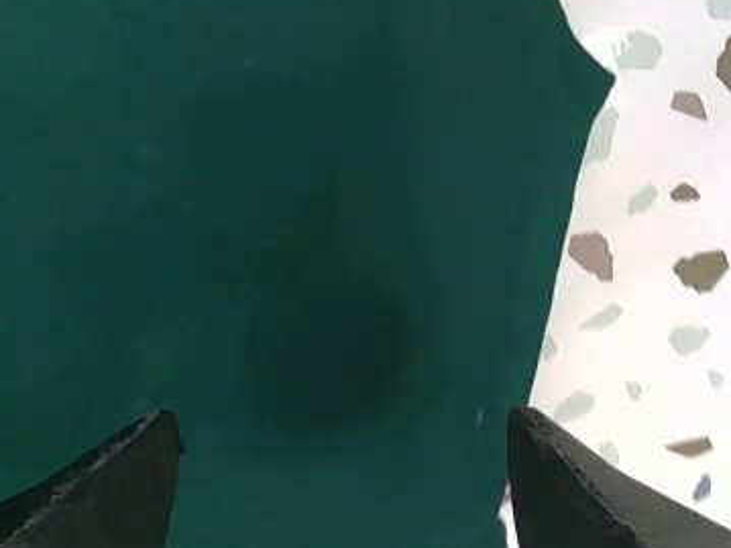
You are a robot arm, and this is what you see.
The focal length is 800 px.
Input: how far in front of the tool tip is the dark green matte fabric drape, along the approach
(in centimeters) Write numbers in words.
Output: Eight centimetres
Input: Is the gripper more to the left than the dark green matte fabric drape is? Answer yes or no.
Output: No
